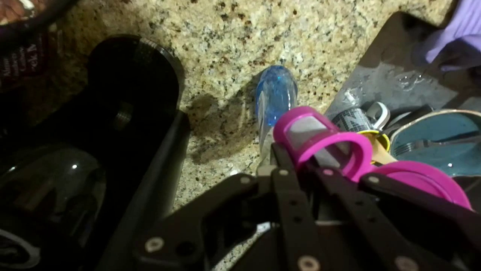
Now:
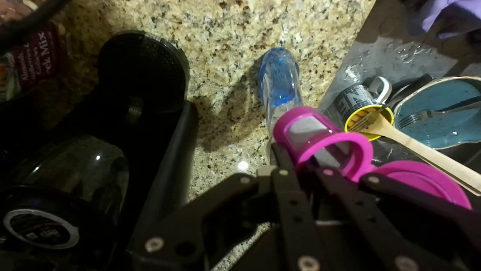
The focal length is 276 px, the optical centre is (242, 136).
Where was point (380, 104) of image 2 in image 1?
[377, 129]
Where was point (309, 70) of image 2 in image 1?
[308, 91]
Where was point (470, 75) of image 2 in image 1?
[469, 109]
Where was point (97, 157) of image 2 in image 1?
[74, 166]
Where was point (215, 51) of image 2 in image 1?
[213, 63]
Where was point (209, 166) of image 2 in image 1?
[197, 178]
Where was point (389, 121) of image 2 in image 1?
[385, 147]
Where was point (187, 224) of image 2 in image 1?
on the gripper
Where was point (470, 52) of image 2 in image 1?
[470, 86]
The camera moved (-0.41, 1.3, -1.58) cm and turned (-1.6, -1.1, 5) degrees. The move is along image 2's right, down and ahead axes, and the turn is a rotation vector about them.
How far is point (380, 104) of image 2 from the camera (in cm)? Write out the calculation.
Match in image 1: (377, 129)
Lens distortion: small
With the camera's turn undone = (377, 129) rotated by (1.6, 1.1, -5) degrees = (382, 109)
Disparity in y = 109 - 104 = 5 px, too small to triangulate
Depth: about 53.8 cm
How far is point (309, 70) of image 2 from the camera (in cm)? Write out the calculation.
Match in image 1: (308, 91)
Lens distortion: small
With the camera's turn undone = (308, 91) rotated by (1.6, 1.1, -5) degrees = (309, 77)
Disparity in y = 77 - 70 = 7 px, too small to triangulate
Depth: about 40.9 cm
